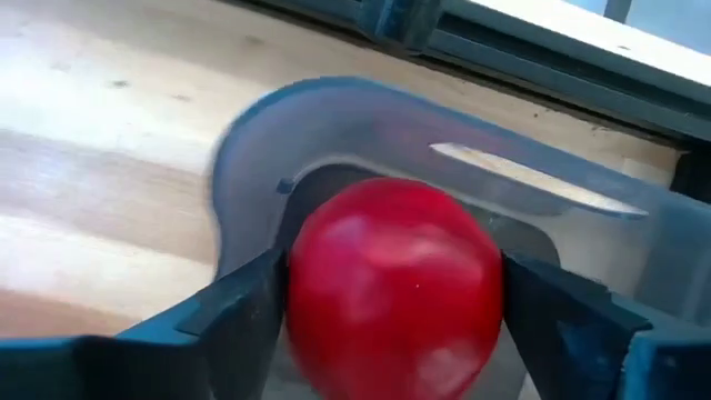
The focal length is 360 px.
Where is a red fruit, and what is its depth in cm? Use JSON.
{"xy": [393, 309], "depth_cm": 8.6}
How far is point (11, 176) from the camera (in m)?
0.131
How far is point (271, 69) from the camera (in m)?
0.139
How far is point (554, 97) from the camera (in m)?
0.152
